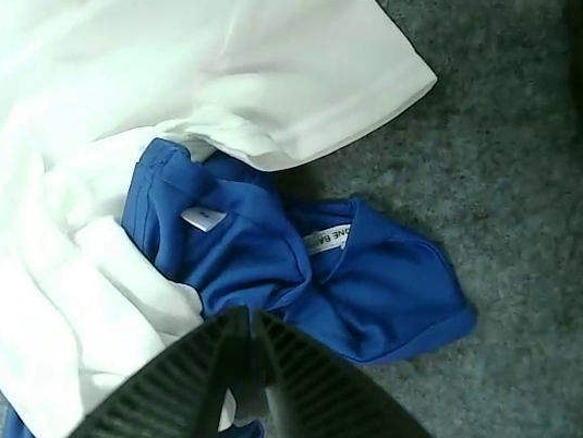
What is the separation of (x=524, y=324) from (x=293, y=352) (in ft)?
0.565

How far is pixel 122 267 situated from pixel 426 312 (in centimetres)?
14.0

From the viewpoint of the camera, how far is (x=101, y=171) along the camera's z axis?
211 millimetres

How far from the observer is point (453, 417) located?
0.822 feet

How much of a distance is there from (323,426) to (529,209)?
186 millimetres

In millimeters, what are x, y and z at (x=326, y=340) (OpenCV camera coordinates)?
(16, 55, 222)

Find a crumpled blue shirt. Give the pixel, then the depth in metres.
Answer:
(365,291), 0.238 metres

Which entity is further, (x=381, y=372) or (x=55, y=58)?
(x=381, y=372)

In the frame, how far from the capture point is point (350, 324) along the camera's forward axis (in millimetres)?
228

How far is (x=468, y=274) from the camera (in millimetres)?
242

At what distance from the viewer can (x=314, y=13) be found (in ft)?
0.733

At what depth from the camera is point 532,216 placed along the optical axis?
0.235m

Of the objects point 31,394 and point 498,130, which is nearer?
point 31,394

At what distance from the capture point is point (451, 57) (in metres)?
0.230

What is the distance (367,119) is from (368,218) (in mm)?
45

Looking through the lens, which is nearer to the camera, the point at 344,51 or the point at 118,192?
the point at 118,192

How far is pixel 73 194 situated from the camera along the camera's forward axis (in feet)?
0.684

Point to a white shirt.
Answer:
(146, 72)

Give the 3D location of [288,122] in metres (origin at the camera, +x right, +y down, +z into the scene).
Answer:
(-0.002, -0.043, 0.223)
